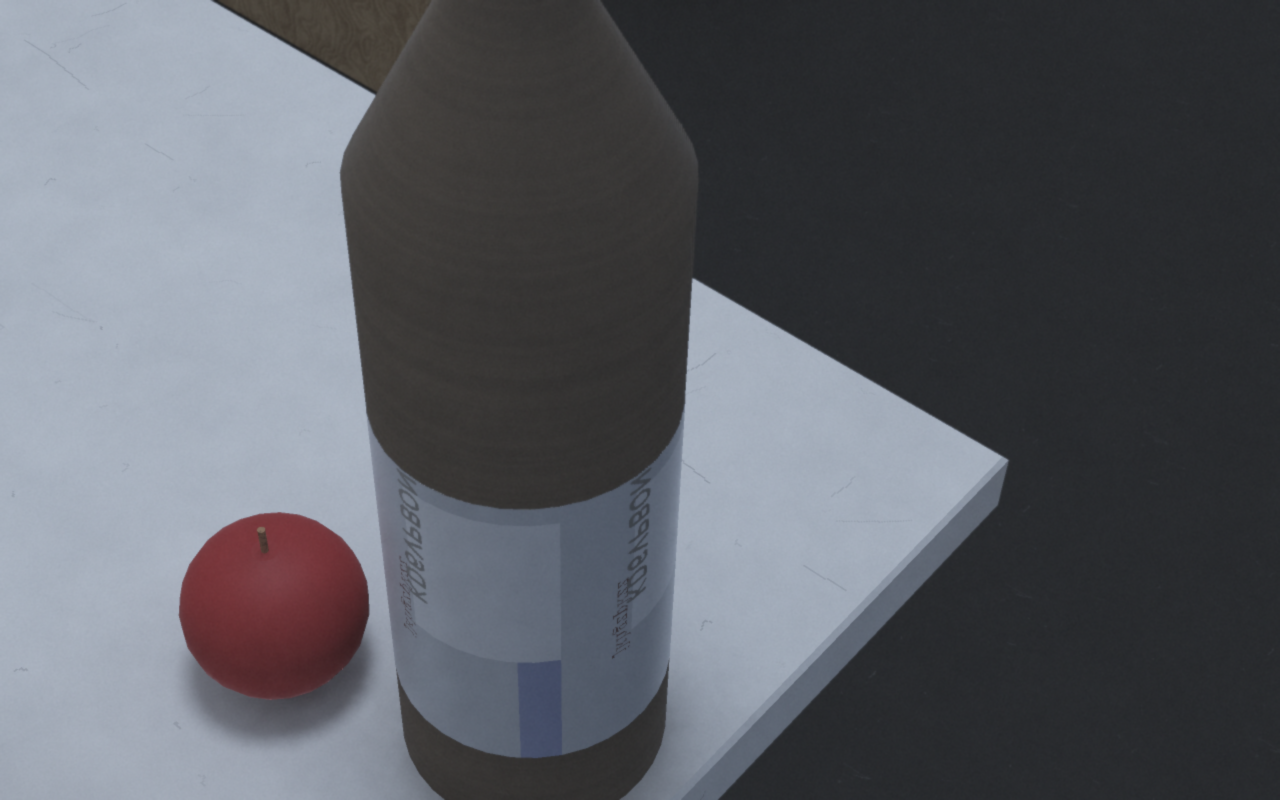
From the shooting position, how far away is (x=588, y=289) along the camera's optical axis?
437 millimetres

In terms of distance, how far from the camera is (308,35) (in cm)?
205.2

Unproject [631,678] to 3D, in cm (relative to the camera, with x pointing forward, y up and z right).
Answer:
(56.3, -8.3, -0.3)

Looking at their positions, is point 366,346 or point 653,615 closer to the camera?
point 366,346

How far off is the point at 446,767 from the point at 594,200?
23.1cm

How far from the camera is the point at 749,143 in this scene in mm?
1984

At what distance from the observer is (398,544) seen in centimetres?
52.5

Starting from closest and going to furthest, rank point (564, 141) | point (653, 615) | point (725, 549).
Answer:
point (564, 141), point (653, 615), point (725, 549)

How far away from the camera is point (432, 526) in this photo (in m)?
0.503

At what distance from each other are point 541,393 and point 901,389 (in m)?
1.306

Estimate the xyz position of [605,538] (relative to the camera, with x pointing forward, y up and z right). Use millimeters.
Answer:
(506, -37, -9)

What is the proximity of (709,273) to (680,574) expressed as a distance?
3.885ft

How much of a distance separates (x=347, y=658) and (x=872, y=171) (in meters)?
1.420

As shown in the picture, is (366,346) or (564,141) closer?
(564,141)

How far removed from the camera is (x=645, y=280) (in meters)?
0.447

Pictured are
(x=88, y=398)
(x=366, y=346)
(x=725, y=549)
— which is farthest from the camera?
(x=88, y=398)

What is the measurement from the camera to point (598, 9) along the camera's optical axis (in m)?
0.429

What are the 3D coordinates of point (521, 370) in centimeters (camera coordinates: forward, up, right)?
(45.1, 0.7, -2.8)

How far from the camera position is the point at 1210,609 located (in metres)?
1.566

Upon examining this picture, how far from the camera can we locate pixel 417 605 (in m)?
0.537

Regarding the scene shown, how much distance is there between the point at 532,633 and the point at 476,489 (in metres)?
0.060

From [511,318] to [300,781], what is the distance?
9.28 inches

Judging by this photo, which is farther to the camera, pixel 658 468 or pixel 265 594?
pixel 265 594
